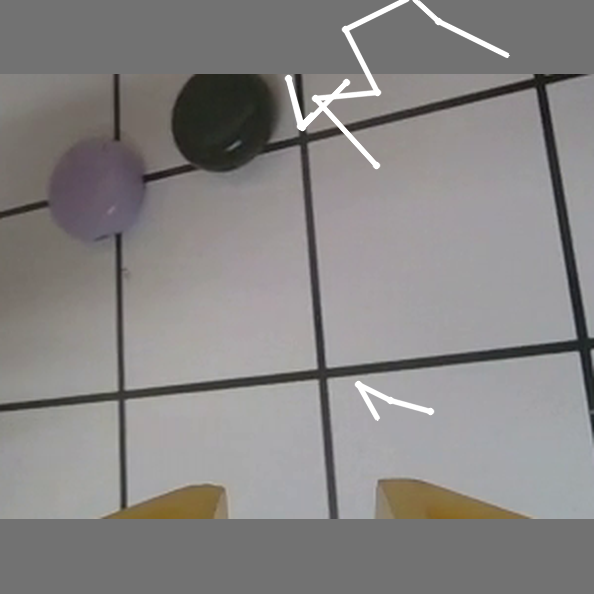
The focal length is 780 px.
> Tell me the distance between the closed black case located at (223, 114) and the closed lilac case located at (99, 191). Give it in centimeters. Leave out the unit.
7.1
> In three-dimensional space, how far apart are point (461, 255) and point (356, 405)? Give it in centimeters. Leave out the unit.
7.0
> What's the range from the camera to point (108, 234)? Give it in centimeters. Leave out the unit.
36.2
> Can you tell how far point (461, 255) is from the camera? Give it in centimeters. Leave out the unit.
29.6
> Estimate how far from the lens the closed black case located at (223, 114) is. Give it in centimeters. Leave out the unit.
33.0
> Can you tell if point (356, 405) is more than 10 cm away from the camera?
yes
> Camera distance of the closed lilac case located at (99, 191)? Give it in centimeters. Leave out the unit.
35.4
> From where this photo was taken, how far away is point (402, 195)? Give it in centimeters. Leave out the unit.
31.0
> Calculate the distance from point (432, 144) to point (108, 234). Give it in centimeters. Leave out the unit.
15.6
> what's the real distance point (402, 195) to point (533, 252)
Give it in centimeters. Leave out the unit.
5.7
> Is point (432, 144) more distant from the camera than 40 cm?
no
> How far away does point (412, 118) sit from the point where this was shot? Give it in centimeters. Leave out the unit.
31.2
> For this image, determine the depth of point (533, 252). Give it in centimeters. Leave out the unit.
28.5
